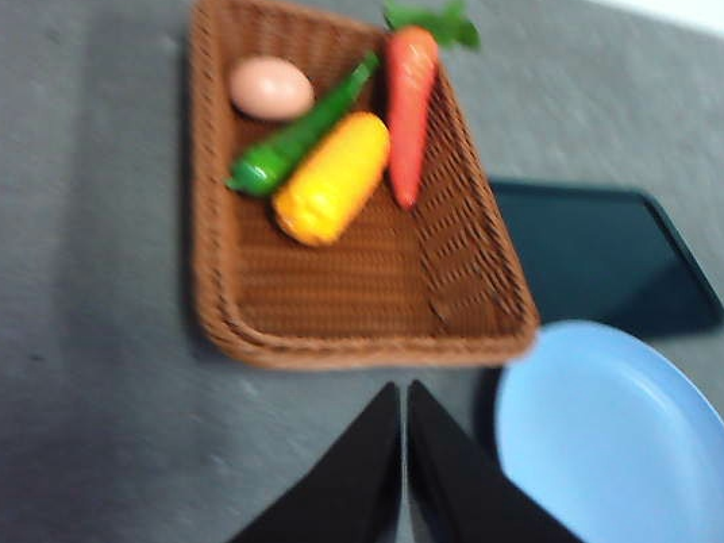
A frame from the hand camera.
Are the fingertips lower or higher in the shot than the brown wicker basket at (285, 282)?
lower
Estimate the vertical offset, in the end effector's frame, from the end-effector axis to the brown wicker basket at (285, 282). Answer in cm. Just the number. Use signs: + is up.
-8.1
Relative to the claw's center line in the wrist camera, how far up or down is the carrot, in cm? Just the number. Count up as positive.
1.0
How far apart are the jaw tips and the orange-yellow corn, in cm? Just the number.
27.1
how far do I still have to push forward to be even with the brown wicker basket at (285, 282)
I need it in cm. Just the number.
24.4
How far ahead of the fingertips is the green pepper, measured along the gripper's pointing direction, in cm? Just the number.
30.1
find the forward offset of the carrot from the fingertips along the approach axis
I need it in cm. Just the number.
36.6
